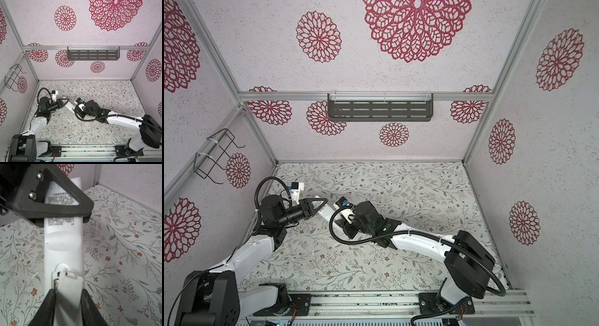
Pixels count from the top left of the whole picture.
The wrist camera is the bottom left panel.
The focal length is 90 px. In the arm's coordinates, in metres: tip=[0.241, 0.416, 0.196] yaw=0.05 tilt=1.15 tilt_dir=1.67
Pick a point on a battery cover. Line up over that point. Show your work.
Battery cover: pixel (70, 284)
Spot straight below the gripper: (67, 294)
Error right in the image ≈ 0.004 m
Error up in the image ≈ 0.006 m
Image right, in the arm's axes = (cos(yaw), sin(yaw)) = (cos(0.05), sin(0.05)) = (0.999, 0.050)
Image up, in the arm's axes = (-sin(yaw), cos(yaw)) = (-0.050, 0.999)
Move = error right × image right + error up × image up = 0.004 × (0.999, 0.050) + 0.006 × (-0.050, 0.999) = (0.004, 0.006) m
Target = tip + move = (0.241, 0.416) + (0.004, 0.006) = (0.245, 0.422) m
Length of the move = √(0.004² + 0.006²) = 0.007 m
Lined up before moving (within 0.02 m)? 0.007 < 0.02, so yes
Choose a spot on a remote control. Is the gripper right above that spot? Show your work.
Remote control: pixel (63, 248)
Spot straight below the gripper: (67, 294)
Error right in the image ≈ -0.001 m
Error up in the image ≈ 0.038 m
Image right, in the arm's axes = (cos(yaw), sin(yaw)) = (cos(0.05), sin(0.05)) = (0.999, 0.050)
Image up, in the arm's axes = (-sin(yaw), cos(yaw)) = (-0.050, 0.999)
Move = error right × image right + error up × image up = -0.001 × (0.999, 0.050) + 0.038 × (-0.050, 0.999) = (-0.003, 0.038) m
Target = tip + move = (0.241, 0.416) + (-0.003, 0.038) = (0.238, 0.454) m
Length of the move = √((-0.003)² + 0.038²) = 0.038 m
Lined up (within 0.02 m)? 0.038 ≥ 0.02, so no
